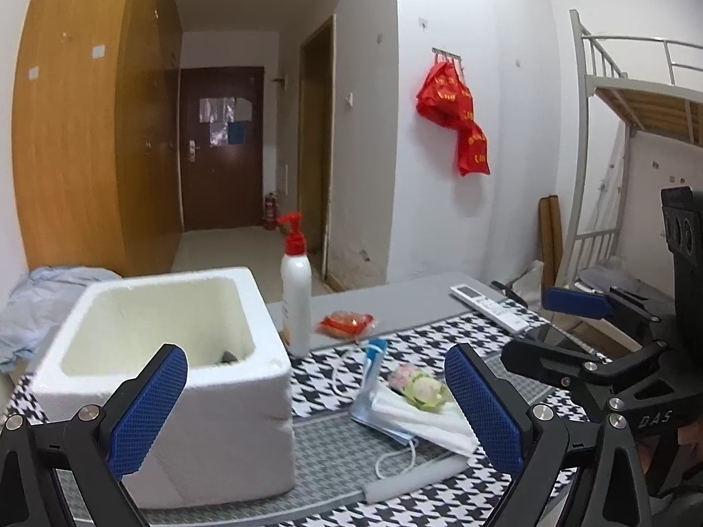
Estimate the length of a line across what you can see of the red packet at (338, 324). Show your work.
True span ≈ 8.1 cm
Endpoints: (319, 322), (370, 328)
Span in pixels = √((370 - 319)² + (328 - 322)²) = 51 px
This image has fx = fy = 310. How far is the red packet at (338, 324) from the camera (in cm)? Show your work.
Distance = focal length · true span / span in pixels = 310 · 8.1 / 51 = 49.2 cm
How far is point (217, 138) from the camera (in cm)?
344.1
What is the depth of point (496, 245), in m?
1.803
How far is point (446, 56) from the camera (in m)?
1.277
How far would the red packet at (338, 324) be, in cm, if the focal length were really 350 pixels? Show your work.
Distance = focal length · true span / span in pixels = 350 · 8.1 / 51 = 55.6 cm
